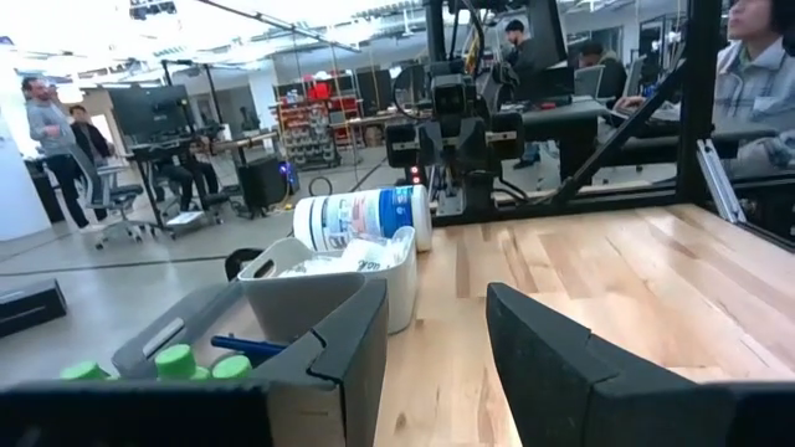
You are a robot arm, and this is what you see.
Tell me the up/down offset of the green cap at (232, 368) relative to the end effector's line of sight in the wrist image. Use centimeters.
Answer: Down: 10.6 cm
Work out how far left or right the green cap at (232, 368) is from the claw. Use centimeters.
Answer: Left: 11.2 cm
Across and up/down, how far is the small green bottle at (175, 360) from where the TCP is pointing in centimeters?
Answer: Left: 15.6 cm, then down: 11.3 cm
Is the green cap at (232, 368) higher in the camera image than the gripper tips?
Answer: No
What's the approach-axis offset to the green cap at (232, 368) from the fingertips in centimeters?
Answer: 10.1 cm
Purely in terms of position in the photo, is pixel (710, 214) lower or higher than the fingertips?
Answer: Higher
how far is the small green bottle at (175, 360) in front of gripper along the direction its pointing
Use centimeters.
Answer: 11.6 cm
